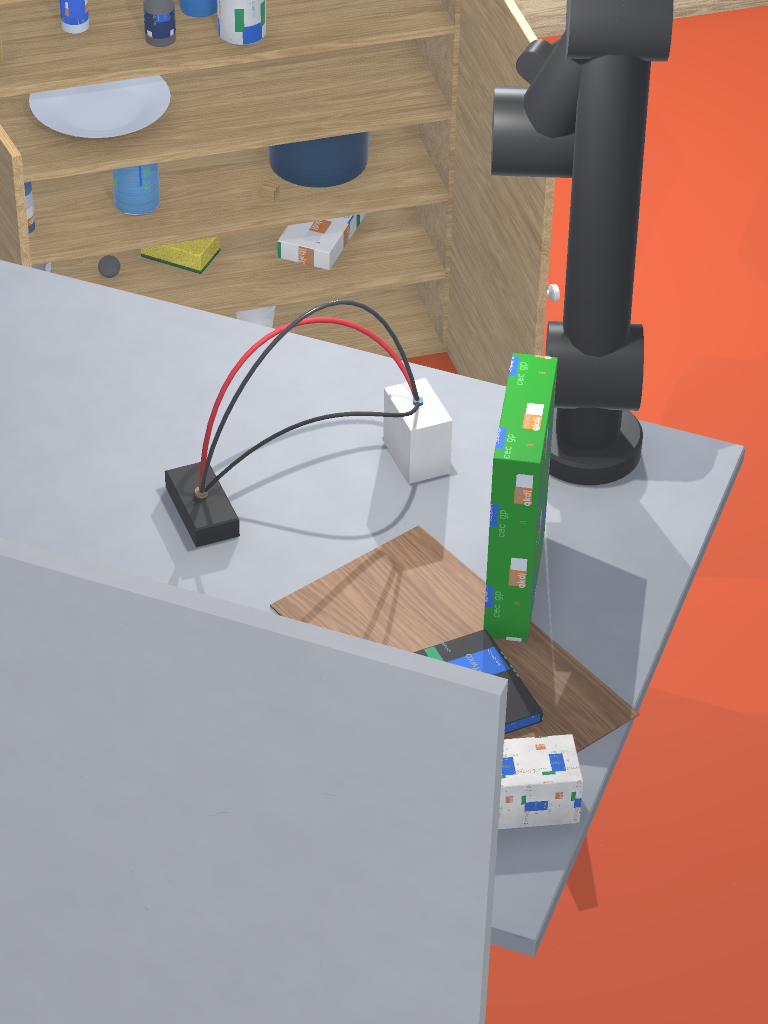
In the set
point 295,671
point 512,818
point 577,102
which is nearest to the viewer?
point 295,671

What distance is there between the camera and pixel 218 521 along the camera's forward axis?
3.196 m

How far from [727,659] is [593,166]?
1189 mm

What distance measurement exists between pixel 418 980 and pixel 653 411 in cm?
210.8

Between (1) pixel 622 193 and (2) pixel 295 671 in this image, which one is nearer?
(2) pixel 295 671

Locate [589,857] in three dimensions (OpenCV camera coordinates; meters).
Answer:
(0.290, 0.487, 3.761)

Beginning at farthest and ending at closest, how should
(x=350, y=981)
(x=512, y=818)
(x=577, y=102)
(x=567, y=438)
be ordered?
(x=567, y=438) → (x=577, y=102) → (x=512, y=818) → (x=350, y=981)

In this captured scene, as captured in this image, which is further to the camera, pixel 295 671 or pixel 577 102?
pixel 577 102

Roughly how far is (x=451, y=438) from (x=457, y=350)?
1.257m

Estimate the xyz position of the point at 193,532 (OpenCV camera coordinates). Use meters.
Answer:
(-0.228, 0.025, 3.198)

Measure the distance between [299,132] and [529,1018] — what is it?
146.4 cm

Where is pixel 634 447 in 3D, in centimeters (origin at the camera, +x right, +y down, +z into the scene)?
(31.0, -8.0, 330.2)

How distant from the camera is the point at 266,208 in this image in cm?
432.0

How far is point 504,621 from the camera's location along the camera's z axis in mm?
3076

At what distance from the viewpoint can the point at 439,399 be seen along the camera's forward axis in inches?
134.57

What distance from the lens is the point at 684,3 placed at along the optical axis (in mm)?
5364

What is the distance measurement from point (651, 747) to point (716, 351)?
94.1 centimetres

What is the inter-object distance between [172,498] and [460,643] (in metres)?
0.431

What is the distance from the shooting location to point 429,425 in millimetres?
3244

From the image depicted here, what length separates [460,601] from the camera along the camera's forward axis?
10.311 ft

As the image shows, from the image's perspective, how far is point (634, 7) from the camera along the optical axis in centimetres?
296.4

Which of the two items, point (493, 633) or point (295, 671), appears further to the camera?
point (493, 633)

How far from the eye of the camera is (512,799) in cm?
285.6
